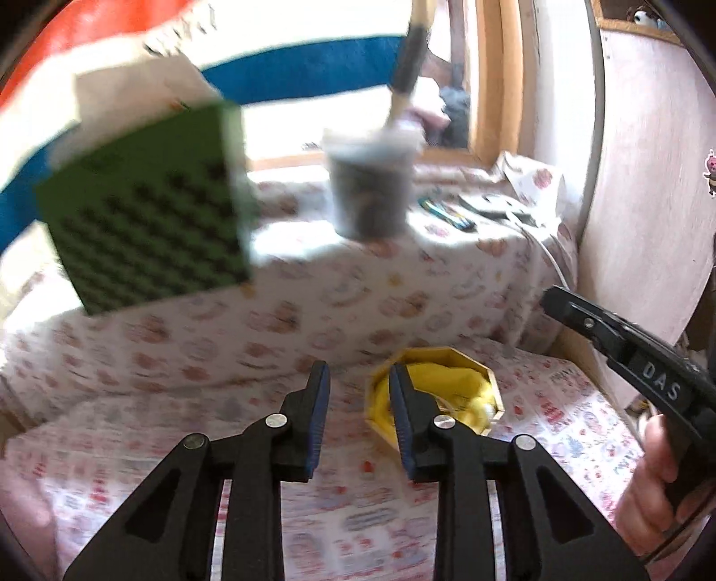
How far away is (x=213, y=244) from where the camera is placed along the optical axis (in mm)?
165

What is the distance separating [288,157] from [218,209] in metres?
0.195

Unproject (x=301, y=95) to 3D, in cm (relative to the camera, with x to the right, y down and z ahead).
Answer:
(-4.9, -18.3, 19.6)

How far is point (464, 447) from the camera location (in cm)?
6.3

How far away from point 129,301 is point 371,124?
0.778 ft

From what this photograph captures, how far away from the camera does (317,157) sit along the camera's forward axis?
318 millimetres

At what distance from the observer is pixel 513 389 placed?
10.78 inches

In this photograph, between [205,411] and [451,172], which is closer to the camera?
[205,411]

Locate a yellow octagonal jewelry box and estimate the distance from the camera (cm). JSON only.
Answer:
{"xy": [466, 393], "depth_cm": 24.4}

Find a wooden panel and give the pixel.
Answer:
(649, 179)

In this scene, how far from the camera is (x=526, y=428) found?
22.6cm

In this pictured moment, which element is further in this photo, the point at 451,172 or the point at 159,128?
the point at 451,172

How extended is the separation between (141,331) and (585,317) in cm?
34.6

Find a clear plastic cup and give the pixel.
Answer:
(371,187)

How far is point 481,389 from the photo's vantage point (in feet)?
0.740

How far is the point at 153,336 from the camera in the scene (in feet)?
0.702

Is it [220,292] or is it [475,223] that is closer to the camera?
[220,292]

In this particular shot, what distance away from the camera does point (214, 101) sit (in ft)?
0.364

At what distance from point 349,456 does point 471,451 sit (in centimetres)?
19.1

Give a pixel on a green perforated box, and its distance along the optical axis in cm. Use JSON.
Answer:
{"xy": [147, 205], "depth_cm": 13.1}

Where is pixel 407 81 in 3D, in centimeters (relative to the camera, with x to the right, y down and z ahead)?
(4.1, -17.3, 16.5)
